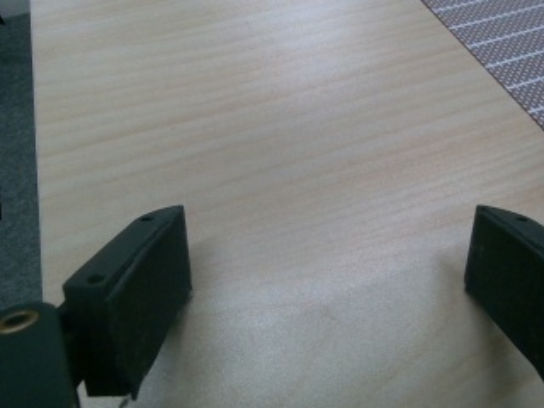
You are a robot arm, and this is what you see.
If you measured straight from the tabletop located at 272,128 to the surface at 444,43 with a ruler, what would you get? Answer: Best guess: 8.4 centimeters.
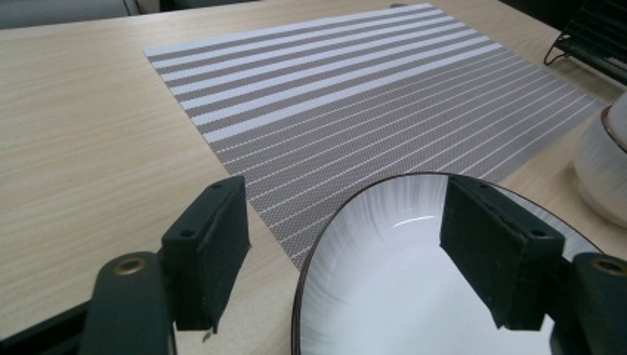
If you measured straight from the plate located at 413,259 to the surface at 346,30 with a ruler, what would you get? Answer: Best guess: 32.8 centimeters.
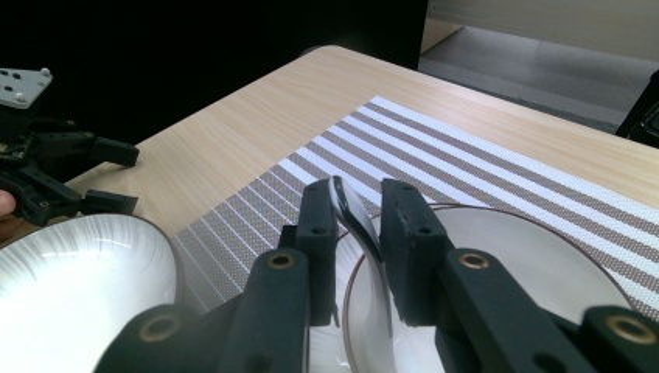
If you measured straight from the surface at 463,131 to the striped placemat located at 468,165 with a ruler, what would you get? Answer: Best guess: 4.9 centimeters.
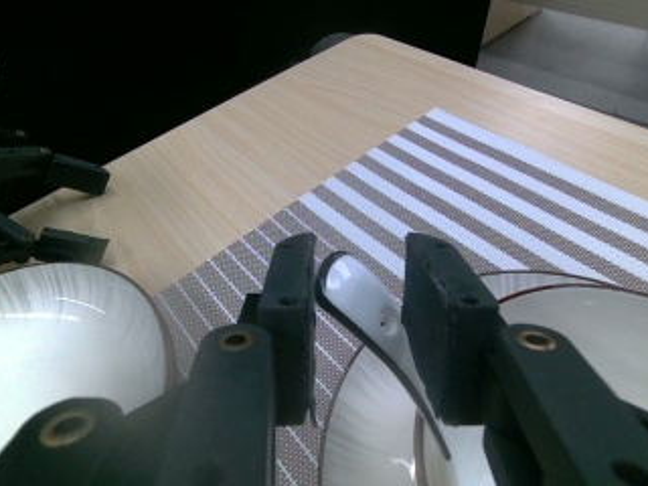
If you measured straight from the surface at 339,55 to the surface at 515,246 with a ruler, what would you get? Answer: Best guess: 29.2 centimeters.
